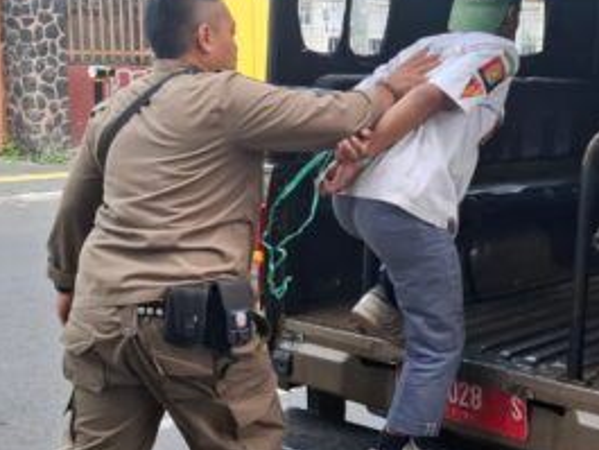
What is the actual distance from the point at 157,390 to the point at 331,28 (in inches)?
85.8

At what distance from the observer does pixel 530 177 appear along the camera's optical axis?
17.9ft

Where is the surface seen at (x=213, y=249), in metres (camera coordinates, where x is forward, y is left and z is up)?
(3.46, 0.23, -0.07)

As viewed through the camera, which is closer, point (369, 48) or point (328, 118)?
point (328, 118)

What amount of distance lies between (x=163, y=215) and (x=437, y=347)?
36.3 inches

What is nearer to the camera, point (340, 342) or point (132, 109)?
point (132, 109)

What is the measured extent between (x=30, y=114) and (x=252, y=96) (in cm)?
1348

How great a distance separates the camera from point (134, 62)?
56.6 feet

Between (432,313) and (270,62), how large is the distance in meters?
1.63

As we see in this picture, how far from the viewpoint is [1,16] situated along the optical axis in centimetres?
1647

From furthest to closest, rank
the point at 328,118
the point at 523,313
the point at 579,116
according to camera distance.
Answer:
the point at 579,116
the point at 523,313
the point at 328,118

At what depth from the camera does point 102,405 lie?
349cm

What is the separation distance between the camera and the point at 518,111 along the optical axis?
5582mm

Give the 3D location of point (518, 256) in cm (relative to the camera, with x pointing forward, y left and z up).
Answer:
(529, -95, -14)

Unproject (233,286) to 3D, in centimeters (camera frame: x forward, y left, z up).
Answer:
(337, 17, -16)

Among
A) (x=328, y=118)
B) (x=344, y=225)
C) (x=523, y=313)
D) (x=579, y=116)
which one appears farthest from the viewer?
(x=579, y=116)

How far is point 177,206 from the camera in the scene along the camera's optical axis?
3429 millimetres

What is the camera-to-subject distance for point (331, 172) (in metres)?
3.89

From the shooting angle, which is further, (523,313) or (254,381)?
(523,313)

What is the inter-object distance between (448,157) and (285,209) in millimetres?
938

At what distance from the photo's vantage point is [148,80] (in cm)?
355

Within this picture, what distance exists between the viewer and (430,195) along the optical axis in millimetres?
3750

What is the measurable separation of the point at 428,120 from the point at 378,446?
1.02 metres
